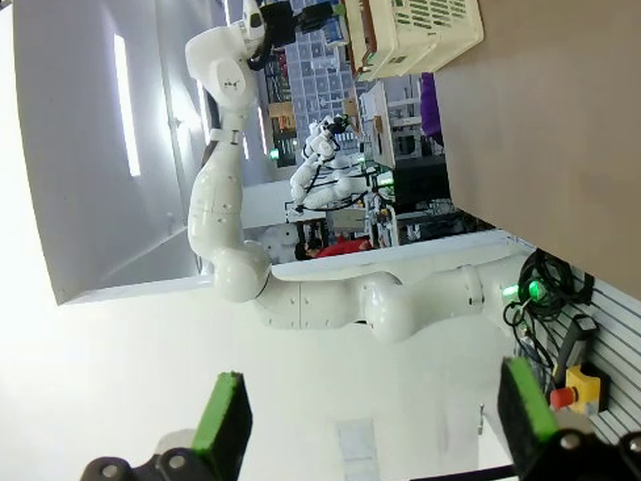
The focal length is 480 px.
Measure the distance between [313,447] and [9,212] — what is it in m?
1.881

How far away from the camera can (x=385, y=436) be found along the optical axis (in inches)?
85.92

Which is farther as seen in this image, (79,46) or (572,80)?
(79,46)

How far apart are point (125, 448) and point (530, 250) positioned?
87.15 inches

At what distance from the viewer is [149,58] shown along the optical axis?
3.655 meters

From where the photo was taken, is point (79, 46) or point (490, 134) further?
point (79, 46)

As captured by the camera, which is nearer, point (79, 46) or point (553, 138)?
point (553, 138)

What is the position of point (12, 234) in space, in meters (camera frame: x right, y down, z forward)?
(-1.509, -0.018, 1.983)

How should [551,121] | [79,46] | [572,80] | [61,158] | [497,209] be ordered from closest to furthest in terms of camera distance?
[572,80] < [551,121] < [497,209] < [61,158] < [79,46]

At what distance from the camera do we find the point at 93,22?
2.640 m

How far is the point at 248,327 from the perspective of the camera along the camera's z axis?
206.2 cm

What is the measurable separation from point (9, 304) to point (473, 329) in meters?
2.291

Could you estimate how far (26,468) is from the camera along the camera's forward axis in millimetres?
2285

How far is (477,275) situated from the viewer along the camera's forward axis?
1.001 metres

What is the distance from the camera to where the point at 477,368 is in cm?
209.6

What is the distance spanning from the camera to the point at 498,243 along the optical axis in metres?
2.043

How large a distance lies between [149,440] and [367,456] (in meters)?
1.122

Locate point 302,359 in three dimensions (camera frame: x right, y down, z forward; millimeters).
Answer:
(-82, 536, 2090)

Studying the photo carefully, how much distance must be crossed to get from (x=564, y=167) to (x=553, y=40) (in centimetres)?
17.1

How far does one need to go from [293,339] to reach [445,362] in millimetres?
707

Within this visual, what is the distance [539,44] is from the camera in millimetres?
562

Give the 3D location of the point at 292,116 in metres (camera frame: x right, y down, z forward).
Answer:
(-0.485, -2.094, 7.811)

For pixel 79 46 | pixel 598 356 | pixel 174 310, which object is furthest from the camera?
pixel 79 46
